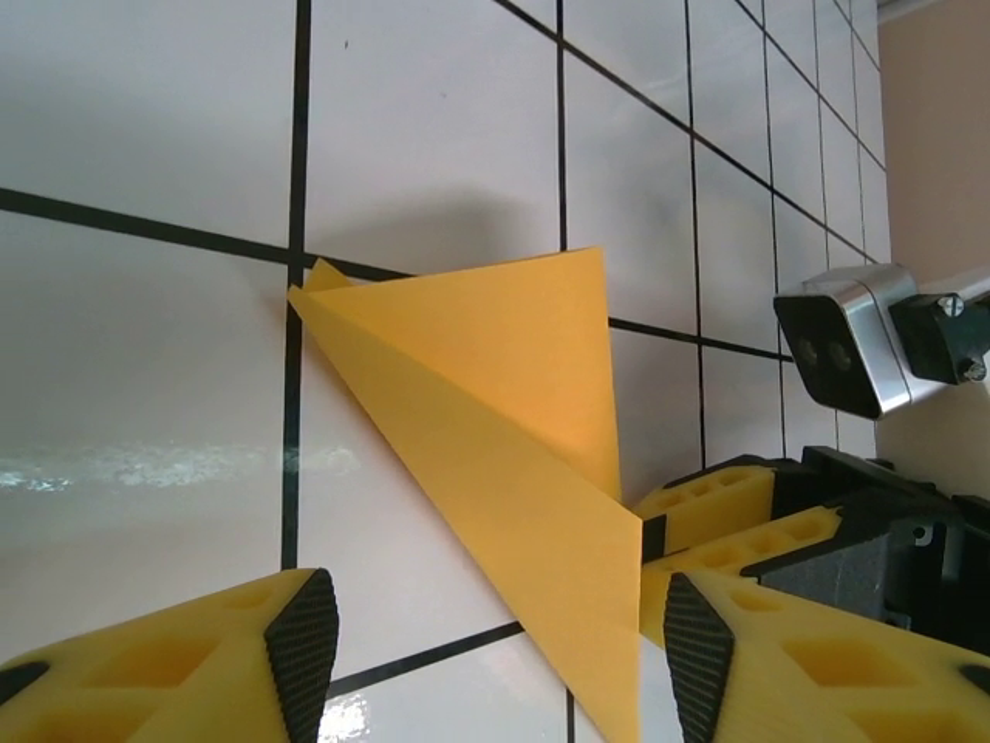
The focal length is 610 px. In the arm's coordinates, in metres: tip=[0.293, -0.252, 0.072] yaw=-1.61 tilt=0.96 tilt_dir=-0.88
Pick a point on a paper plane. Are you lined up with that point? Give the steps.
Paper plane: pixel (511, 387)
Where the gripper would land, going straight down: (293, 550)
Offset right in the picture ≈ 0.048 m
Offset up in the picture ≈ 0.039 m
Picture right, in the arm's axes = (cos(yaw), sin(yaw)) = (cos(-1.61), sin(-1.61)) = (-0.039, -0.999)
Picture up, in the arm's axes = (-sin(yaw), cos(yaw)) = (0.999, -0.039)
Move = offset right × picture right + offset up × picture up = 0.048 × (-0.039, -0.999) + 0.039 × (0.999, -0.039) = (0.037, -0.049) m
Target = tip + move = (0.293, -0.252) + (0.037, -0.049) = (0.330, -0.301) m
Length of the move = √(0.037² + (-0.049)²) = 0.061 m
Lined up (within 0.02 m)? 0.061 ≥ 0.02, so no
